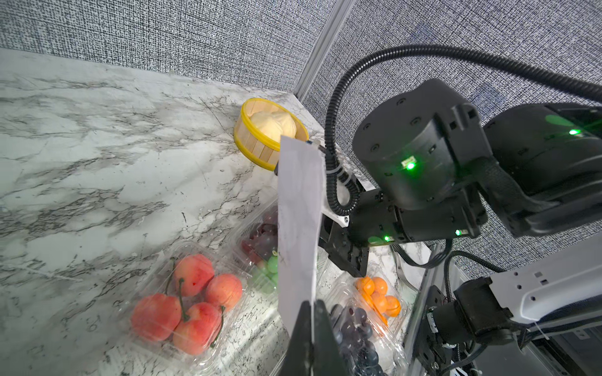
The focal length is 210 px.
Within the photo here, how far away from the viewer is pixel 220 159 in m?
0.393

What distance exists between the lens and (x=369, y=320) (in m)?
0.284

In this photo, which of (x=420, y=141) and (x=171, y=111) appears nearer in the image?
(x=420, y=141)

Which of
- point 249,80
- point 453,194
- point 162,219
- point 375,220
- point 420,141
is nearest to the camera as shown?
point 420,141

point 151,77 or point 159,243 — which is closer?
point 159,243

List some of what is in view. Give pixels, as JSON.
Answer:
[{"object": "sticker sheet", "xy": [298, 211]}]

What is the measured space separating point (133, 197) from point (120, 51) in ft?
1.030

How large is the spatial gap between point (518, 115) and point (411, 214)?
0.310 feet

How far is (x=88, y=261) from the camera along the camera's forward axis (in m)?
0.213

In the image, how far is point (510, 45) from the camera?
48.2 centimetres

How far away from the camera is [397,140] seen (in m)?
0.123

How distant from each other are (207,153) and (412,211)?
352 mm

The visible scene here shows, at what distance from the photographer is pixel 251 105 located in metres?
0.445

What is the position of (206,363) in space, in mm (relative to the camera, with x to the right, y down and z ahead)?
(-103, 163, 212)

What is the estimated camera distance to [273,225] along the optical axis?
0.936ft

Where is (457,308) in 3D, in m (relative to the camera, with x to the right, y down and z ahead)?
(0.273, 0.200, 0.383)

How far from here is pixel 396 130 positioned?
0.126m

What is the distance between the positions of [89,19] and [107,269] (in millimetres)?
398
